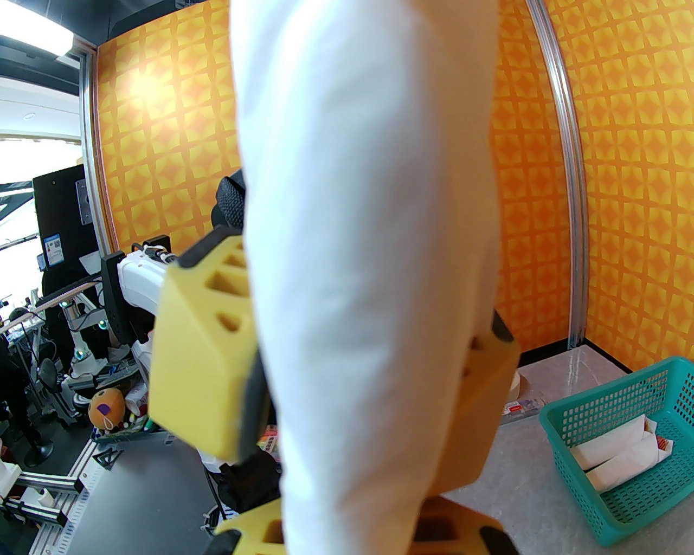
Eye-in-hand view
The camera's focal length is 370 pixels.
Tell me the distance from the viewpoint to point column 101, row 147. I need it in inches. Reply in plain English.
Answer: Seen from the camera, point column 101, row 147 lies at a depth of 21.8 in.
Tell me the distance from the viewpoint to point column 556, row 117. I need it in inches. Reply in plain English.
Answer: Seen from the camera, point column 556, row 117 lies at a depth of 25.7 in.
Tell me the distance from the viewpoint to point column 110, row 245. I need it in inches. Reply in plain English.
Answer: Seen from the camera, point column 110, row 245 lies at a depth of 23.5 in.
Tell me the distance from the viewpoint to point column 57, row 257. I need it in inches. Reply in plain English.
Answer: Seen from the camera, point column 57, row 257 lies at a depth of 23.9 in.
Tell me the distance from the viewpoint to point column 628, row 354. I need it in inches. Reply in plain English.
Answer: Seen from the camera, point column 628, row 354 lies at a depth of 24.6 in.
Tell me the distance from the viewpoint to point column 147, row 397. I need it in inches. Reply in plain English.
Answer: Seen from the camera, point column 147, row 397 lies at a depth of 30.8 in.
